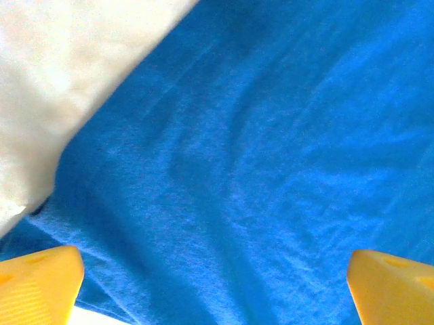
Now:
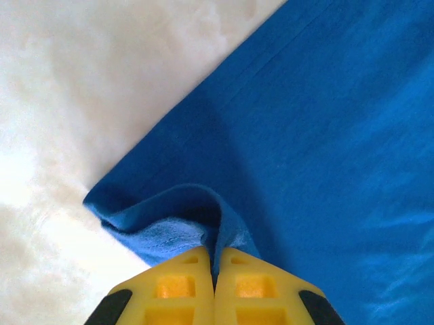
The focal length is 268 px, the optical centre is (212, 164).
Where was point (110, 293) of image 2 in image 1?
on the gripper
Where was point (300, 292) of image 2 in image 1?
on the gripper
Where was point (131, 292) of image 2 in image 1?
on the gripper
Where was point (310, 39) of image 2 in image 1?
out of view
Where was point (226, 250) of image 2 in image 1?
on the gripper
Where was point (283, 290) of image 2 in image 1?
on the gripper
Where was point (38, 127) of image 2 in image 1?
out of view
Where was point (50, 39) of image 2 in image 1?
out of view
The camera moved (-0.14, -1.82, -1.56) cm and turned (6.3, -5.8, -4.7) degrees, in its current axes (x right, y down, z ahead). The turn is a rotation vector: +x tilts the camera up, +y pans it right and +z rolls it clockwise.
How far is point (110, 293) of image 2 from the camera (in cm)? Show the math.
Same point in image 1: it moves with the camera, so can't triangulate
Estimated depth ≈ 6.3 cm
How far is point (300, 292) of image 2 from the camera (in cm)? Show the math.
Same point in image 1: it moves with the camera, so can't triangulate
Estimated depth ≈ 6.3 cm
